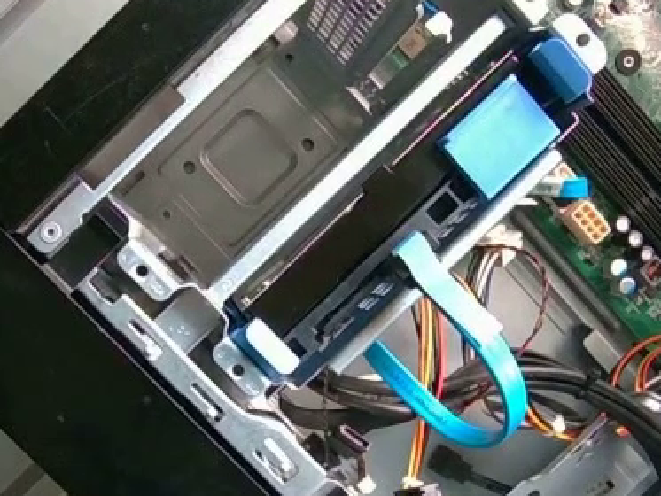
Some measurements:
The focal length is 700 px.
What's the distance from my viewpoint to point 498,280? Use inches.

14.0 in

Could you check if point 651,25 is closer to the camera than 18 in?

yes

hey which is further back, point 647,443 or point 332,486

point 647,443

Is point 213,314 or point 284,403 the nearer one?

point 213,314

